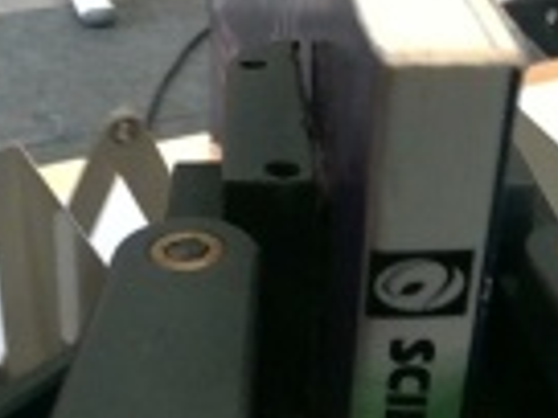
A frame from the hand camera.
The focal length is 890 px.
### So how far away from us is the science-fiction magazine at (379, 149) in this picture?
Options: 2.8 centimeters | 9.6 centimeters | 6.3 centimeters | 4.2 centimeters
6.3 centimeters

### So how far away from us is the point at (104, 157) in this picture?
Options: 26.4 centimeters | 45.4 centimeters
26.4 centimeters

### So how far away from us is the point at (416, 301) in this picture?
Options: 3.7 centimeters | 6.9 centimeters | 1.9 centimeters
6.9 centimeters

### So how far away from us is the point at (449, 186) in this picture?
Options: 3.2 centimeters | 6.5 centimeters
6.5 centimeters

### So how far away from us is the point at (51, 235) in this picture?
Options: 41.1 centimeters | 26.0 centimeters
26.0 centimeters

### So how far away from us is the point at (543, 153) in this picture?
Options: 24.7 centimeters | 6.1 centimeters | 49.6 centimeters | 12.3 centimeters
24.7 centimeters

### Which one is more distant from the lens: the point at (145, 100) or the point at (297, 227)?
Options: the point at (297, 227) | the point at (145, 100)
the point at (145, 100)

